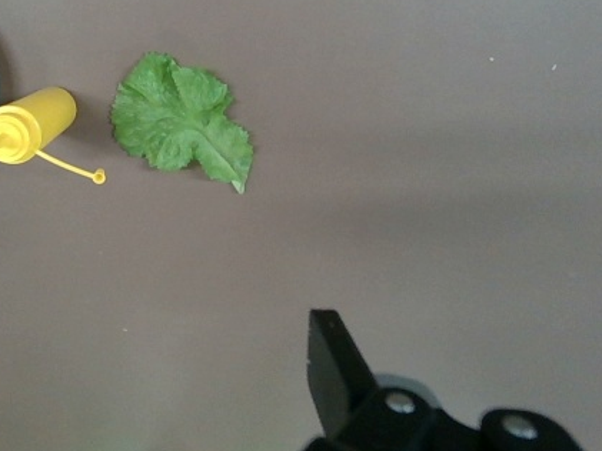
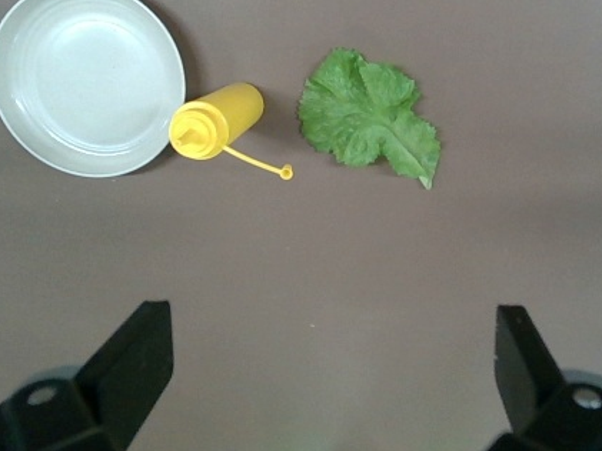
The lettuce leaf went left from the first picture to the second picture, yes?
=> No.
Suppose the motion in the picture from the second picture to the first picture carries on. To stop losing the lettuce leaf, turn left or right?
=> Left.
